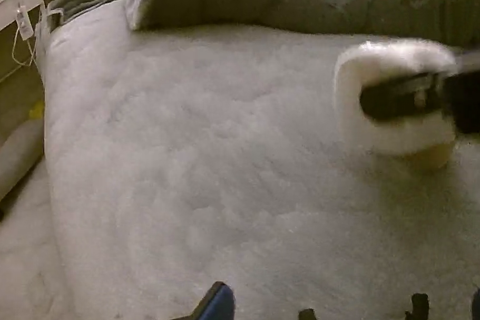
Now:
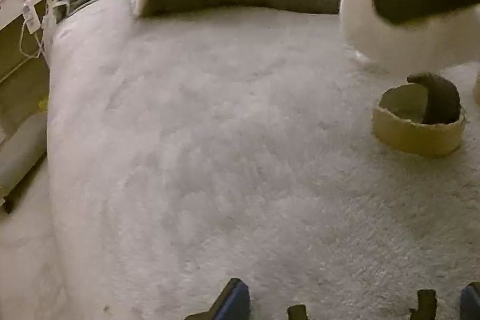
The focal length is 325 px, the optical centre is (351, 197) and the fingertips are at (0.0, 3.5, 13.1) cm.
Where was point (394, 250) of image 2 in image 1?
[390, 259]
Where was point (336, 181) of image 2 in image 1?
[336, 198]
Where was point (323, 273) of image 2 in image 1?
[327, 280]
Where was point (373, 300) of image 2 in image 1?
[373, 304]
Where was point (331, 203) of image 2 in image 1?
[331, 218]
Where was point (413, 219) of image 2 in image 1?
[407, 232]
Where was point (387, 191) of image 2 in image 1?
[382, 207]
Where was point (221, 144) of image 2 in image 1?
[226, 161]
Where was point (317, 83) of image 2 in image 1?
[315, 104]
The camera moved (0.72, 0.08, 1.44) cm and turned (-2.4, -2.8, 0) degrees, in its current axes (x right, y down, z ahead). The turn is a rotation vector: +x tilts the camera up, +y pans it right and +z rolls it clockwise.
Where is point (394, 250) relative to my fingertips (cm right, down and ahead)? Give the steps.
Match in image 1: (390, 259)
Lens distortion: small
Corrected for the turn = (390, 259) rotated by (2.4, 2.8, 0) degrees = (406, 245)
Parallax in x = 406 − 394 = 12 px
Pixels from centre = 406 − 351 = 55 px
Depth = (focal length × move right − pixels from centre × move ahead) ÷ parallax = (325 × 0.72 − 55 × 1.44) ÷ 12 = (234 − 79.2) ÷ 12 = 154.8 ÷ 12 = 12.9 cm
Right of the camera = (x − centre x) × depth ÷ focal length = (394 − 351) × 12.9 ÷ 325 = 1.7 cm
Down from the camera = (y − centre y) × depth ÷ focal length = (250 − 197) × 12.9 ÷ 325 = 2.1 cm
From the fingertips = (right, down, depth) − fingertips = (1.7, 2.1, 12.9) − (0.0, 3.5, 13.1) = (1.7, -1.4, -0.2) cm
Between the fingers? maybe
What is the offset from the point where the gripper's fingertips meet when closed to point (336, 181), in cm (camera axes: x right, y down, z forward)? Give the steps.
Match in image 1: (336, 198)
Lens distortion: small
Corrected for the turn = (336, 198) rotated by (2.4, 2.8, 0) degrees = (352, 184)
Parallax in x = 352 − 336 = 16 px
Pixels from centre = 352 − 351 = 1 px
Depth = (focal length × move right − pixels from centre × move ahead) ÷ parallax = (325 × 0.72 − 1 × 1.44) ÷ 16 = (234 − 1.44) ÷ 16 = 232.56 ÷ 16 = 14.5 cm
Right of the camera = (x − centre x) × depth ÷ focal length = (336 − 351) × 14.5 ÷ 325 = -0.7 cm
Down from the camera = (y − centre y) × depth ÷ focal length = (181 − 197) × 14.5 ÷ 325 = -0.7 cm
From the fingertips = (right, down, depth) − fingertips = (-0.7, -0.7, 14.5) − (0.0, 3.5, 13.1) = (-0.7, -4.2, 1.4) cm
Between the fingers? no
